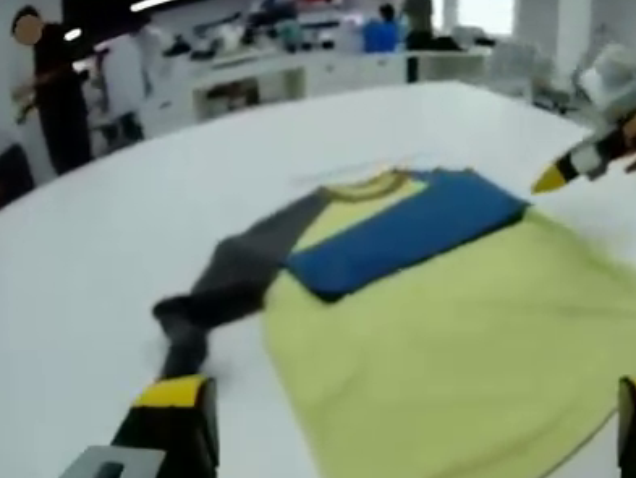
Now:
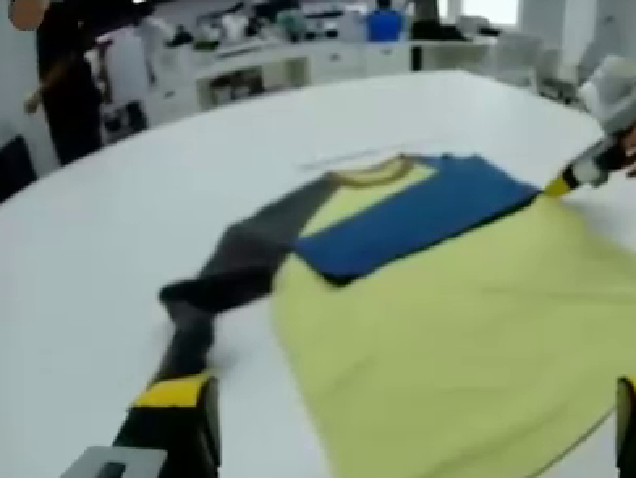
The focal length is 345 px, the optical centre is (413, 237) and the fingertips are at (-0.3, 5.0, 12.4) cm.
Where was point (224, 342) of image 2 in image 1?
[217, 358]
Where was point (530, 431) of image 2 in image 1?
[523, 444]
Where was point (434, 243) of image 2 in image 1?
[426, 258]
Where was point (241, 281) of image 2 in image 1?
[234, 297]
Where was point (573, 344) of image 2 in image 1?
[566, 357]
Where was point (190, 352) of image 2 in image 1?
[183, 366]
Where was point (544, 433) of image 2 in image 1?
[537, 446]
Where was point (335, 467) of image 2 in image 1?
out of view
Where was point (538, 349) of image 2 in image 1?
[530, 363]
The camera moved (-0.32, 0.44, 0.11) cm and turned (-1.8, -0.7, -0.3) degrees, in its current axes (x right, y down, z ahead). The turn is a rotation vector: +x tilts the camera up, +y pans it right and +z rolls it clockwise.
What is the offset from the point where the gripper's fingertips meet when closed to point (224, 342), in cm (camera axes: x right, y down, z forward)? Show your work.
Same point in image 1: (217, 358)
Lens distortion: too large to triangulate
Depth ~ 25.0 cm
Right of the camera ~ -16.0 cm
Down from the camera ~ 8.9 cm
Offset = (right, down, depth) - fingertips = (-16.0, 8.9, 25.0) - (-0.3, 5.0, 12.4) = (-15.7, 3.9, 12.6) cm
Would the fingertips close on that exact spot? no
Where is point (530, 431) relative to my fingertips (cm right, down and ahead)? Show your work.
Same point in image 1: (523, 444)
Lens distortion: too large to triangulate
Depth ~ 19.4 cm
Right of the camera ~ 7.7 cm
Down from the camera ~ 12.9 cm
Offset = (right, down, depth) - fingertips = (7.7, 12.9, 19.4) - (-0.3, 5.0, 12.4) = (8.0, 7.9, 7.0) cm
Would the fingertips close on that exact spot? no
